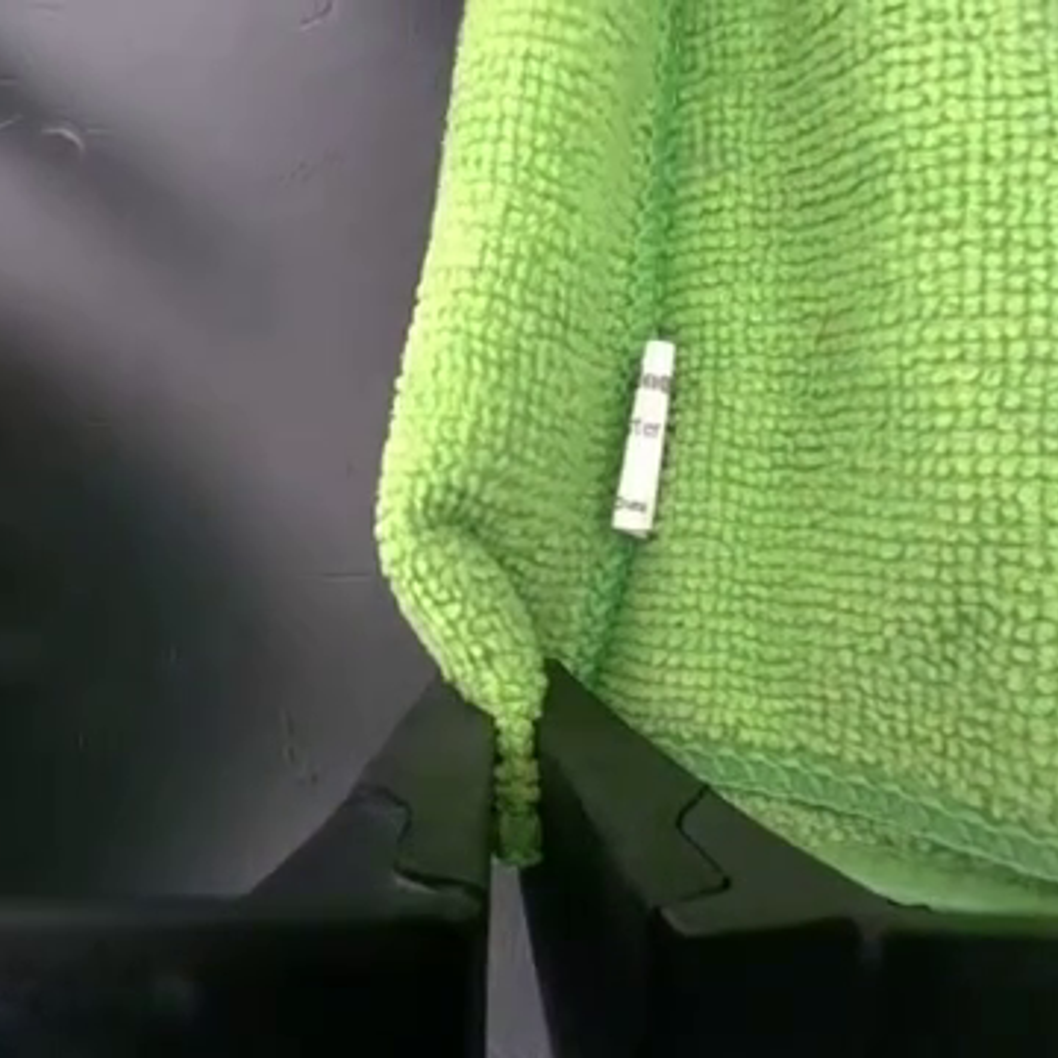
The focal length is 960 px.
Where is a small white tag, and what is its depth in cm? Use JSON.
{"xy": [636, 504], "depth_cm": 11.0}
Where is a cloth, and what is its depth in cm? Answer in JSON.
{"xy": [968, 627], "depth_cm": 8.9}
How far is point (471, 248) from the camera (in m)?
0.10
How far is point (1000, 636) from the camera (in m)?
0.09
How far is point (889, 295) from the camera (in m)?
0.10
